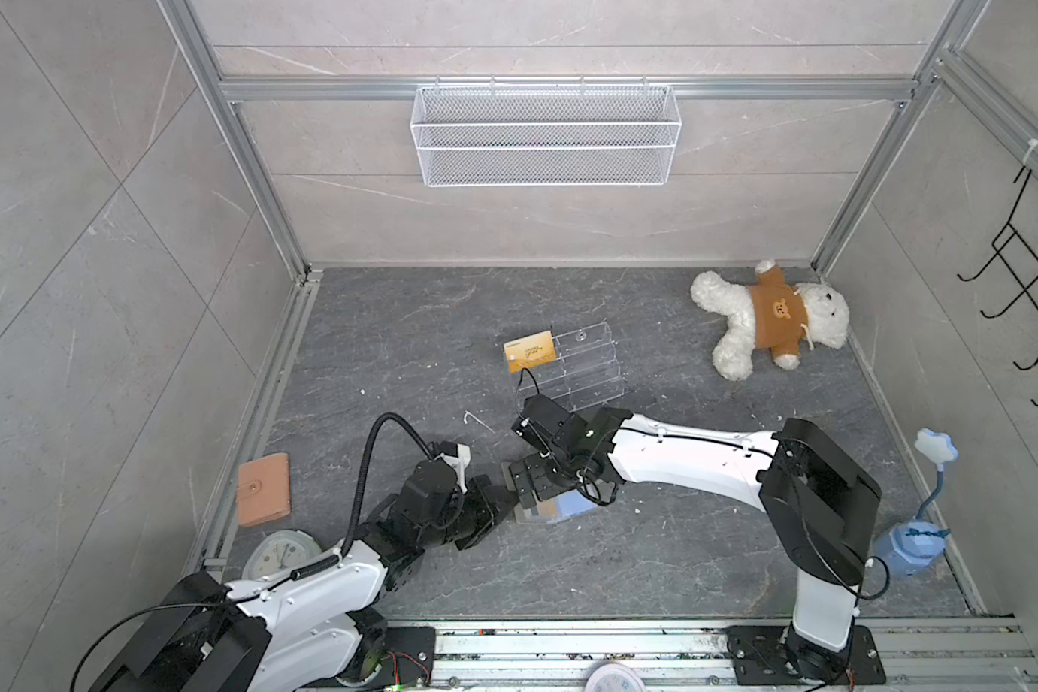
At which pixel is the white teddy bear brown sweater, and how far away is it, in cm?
(779, 319), 104.5 cm
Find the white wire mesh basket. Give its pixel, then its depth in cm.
(453, 144), 90.0 cm
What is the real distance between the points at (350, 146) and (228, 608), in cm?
81.4
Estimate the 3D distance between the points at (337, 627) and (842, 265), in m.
1.205
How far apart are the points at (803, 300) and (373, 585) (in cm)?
88.8
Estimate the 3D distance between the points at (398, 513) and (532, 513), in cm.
24.4
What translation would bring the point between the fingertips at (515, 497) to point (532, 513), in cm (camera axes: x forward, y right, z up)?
-0.5, 2.6, -2.3
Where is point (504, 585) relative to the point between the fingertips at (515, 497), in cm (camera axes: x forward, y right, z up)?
-3.9, -1.5, -11.8
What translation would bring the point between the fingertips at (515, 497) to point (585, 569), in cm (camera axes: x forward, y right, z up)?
-2.3, 10.6, -10.1
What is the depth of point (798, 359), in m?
1.031
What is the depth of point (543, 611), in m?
0.792
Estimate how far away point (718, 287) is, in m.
1.038
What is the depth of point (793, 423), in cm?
51.5
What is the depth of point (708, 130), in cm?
101.5
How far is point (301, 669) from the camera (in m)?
0.556
